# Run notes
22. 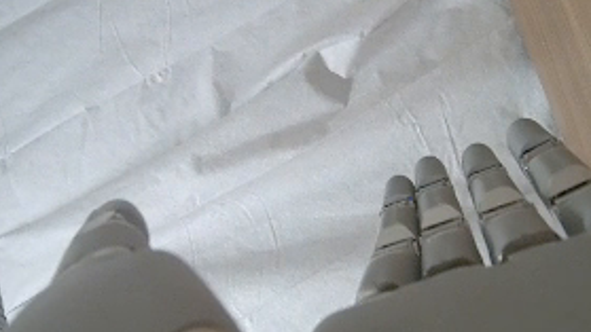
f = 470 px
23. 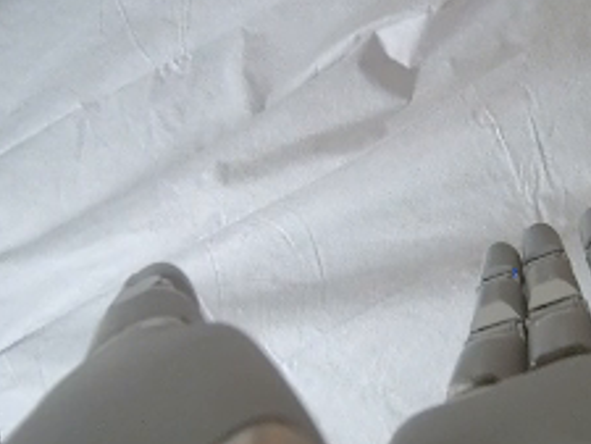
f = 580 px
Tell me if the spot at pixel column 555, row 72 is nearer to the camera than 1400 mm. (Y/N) Y
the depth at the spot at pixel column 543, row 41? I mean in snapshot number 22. 491 mm
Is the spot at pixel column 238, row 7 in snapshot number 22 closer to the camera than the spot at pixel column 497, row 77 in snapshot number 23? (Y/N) N
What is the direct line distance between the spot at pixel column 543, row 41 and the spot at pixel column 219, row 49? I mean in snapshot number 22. 440 mm
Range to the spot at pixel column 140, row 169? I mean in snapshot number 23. 758 mm
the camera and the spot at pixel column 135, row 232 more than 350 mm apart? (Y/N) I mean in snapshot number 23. Y
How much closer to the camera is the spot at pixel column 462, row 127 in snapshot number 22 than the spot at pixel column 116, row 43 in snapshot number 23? 174 mm
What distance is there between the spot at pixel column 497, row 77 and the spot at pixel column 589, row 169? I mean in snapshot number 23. 131 mm
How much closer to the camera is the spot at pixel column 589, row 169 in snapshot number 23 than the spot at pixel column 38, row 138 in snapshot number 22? 221 mm
